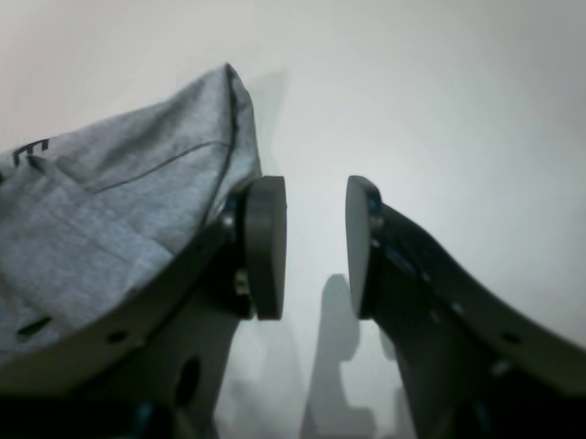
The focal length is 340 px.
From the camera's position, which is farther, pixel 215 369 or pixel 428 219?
pixel 428 219

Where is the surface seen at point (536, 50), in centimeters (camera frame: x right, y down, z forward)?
(15.0, -10.5, 18.9)

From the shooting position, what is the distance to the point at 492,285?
16.7 cm

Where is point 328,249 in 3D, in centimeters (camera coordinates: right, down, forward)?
(2.1, 1.8, 19.9)

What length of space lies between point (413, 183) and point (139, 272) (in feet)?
0.584

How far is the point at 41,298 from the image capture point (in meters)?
0.237

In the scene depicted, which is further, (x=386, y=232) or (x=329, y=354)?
(x=329, y=354)

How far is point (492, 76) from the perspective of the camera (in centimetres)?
19.3

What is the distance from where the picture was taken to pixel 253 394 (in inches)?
7.61

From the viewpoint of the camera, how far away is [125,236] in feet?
0.762

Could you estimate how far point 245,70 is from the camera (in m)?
0.246

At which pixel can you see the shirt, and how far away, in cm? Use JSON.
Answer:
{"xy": [94, 207], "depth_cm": 24.5}

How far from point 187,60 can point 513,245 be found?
257 mm

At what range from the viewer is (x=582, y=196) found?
6.43 inches

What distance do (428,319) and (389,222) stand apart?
0.030 meters

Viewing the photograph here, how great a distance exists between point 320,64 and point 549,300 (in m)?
0.200

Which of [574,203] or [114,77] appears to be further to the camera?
[114,77]

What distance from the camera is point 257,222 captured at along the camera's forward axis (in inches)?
3.60
